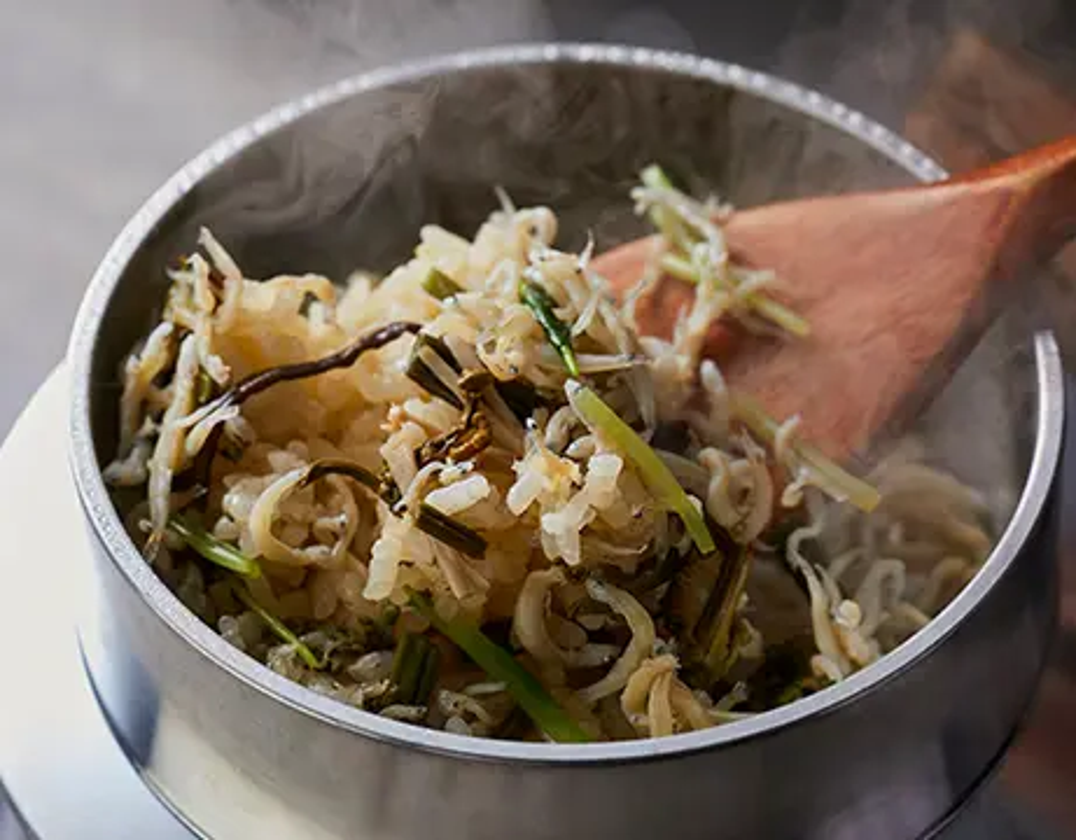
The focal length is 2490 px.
farther from viewpoint the surface at 594,150 vs the food in pot seen at 519,491 ... the surface at 594,150
estimated depth of the green herb stem seen at 640,460 ... 382 mm
the chopped green onion seen at 505,673 distance from lens ... 380 mm
closest between the pot rim seen at 474,745 and the surface at 673,253 ... the pot rim seen at 474,745
